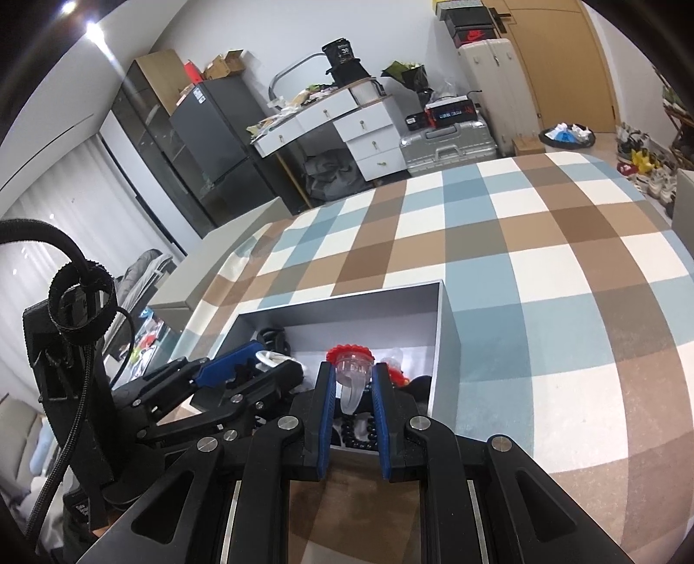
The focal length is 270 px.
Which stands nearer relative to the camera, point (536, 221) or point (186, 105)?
point (536, 221)

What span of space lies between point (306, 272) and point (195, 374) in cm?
22.5

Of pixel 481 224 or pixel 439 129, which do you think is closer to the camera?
pixel 481 224

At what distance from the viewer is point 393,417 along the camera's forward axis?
82 mm

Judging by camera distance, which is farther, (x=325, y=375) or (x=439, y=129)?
(x=439, y=129)

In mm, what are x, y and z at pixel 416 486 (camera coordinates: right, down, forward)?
(36, 107, 126)

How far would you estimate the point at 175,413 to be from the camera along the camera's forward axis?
0.278m

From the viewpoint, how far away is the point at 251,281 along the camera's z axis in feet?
1.425

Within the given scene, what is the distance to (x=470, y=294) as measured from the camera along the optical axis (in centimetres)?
20.7

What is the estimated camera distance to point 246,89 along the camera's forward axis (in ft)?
5.116

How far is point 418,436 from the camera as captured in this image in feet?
0.238

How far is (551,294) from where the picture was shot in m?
0.165

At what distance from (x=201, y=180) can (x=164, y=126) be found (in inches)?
27.59

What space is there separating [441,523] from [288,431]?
0.173ft

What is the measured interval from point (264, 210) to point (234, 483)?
0.610 metres

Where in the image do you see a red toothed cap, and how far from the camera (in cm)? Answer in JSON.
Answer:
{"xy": [350, 348], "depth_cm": 12.7}

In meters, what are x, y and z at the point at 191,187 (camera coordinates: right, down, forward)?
(-1.564, -1.088, 2.037)

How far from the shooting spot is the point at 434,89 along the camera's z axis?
4.201 feet
